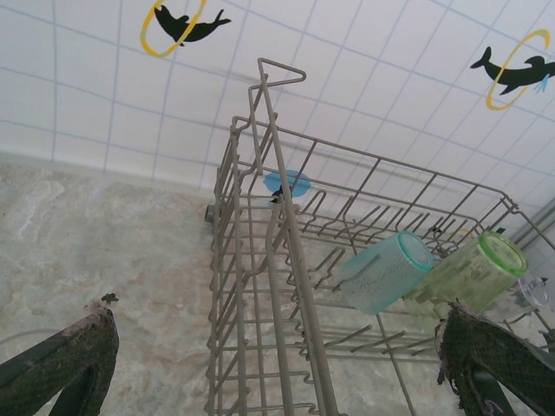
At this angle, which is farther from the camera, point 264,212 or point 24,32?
point 264,212

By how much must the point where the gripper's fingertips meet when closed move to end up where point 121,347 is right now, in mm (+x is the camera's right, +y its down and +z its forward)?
(-158, 107, 246)

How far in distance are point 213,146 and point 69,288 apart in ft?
0.958

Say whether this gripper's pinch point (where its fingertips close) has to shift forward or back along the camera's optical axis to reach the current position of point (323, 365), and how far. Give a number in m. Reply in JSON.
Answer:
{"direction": "forward", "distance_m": 0.052}

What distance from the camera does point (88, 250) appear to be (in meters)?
0.411

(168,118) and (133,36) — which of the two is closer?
(133,36)

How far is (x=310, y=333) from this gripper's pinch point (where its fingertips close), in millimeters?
71

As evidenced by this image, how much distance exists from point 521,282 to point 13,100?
0.732 meters

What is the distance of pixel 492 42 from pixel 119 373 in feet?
2.164

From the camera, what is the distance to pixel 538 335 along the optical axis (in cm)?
59.4

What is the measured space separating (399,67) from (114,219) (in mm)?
471

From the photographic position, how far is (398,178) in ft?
2.172

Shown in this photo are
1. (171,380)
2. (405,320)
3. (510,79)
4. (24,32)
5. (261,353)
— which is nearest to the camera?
(171,380)

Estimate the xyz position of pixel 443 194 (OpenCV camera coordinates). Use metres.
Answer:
(0.351, -0.032, 0.711)

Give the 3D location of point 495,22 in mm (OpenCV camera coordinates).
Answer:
(320, -274, 491)

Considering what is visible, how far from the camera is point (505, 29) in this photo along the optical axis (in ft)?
1.639

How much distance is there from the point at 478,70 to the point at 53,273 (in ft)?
2.171

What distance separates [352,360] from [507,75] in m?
0.514

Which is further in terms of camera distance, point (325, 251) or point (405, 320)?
point (325, 251)

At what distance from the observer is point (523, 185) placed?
73.2 cm

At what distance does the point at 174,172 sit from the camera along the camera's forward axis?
1.882 feet

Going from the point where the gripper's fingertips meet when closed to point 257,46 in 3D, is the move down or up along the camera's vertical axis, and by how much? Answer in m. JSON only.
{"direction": "up", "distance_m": 0.256}

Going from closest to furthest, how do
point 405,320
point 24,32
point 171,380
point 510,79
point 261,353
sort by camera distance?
point 171,380, point 261,353, point 24,32, point 405,320, point 510,79

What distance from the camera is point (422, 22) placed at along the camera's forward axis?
475 millimetres

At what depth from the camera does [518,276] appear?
0.374 metres

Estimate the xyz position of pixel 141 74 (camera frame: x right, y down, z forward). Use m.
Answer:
(-0.185, -0.185, 0.464)

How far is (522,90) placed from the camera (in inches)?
22.59
